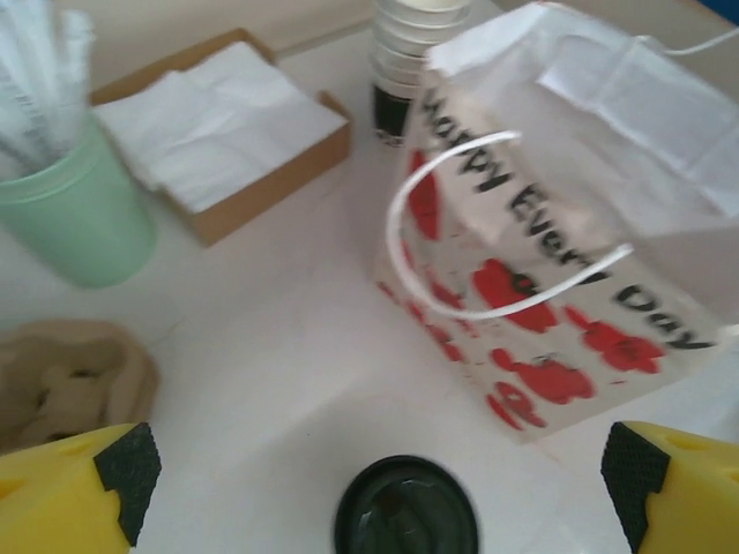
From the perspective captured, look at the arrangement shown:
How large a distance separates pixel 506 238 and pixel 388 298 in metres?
0.23

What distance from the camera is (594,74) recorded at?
287mm

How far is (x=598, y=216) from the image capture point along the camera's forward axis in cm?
33.7

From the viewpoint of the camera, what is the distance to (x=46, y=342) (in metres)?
0.33

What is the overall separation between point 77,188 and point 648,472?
1.279 feet

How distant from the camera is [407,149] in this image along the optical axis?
0.939ft

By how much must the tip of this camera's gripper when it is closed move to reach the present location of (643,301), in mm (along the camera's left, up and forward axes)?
(-119, 24, 105)

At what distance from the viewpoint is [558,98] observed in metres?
0.31

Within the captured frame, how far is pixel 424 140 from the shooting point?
0.853 ft

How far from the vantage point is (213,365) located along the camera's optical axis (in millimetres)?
414

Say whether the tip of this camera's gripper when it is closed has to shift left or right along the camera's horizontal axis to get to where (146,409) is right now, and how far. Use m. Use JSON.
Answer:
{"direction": "left", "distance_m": 0.167}

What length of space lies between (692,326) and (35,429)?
1.346 feet

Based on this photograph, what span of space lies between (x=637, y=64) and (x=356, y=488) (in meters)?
0.31

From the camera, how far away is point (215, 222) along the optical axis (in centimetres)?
45.0

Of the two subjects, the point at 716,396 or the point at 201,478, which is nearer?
the point at 201,478

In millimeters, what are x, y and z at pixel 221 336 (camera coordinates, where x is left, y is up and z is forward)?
(141, -57, 428)

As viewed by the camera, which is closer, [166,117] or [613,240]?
[613,240]

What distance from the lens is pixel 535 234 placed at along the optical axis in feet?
0.74

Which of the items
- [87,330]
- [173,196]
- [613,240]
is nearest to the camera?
[613,240]

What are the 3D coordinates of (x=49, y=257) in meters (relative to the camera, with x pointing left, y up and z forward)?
(0.283, 0.016, 0.397)

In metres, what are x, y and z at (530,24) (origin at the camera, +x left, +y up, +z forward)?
(-0.102, 0.159, 0.285)

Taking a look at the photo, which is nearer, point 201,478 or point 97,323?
point 97,323

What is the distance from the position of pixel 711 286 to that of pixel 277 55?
0.58 m

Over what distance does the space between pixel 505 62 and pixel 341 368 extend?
284mm

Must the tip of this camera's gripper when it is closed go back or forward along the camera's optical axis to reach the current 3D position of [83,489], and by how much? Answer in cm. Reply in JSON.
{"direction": "back", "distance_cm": 2.0}

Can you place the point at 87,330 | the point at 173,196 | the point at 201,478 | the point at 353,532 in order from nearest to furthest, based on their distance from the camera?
the point at 353,532 → the point at 87,330 → the point at 201,478 → the point at 173,196

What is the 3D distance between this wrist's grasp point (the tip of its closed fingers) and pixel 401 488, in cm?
19.9
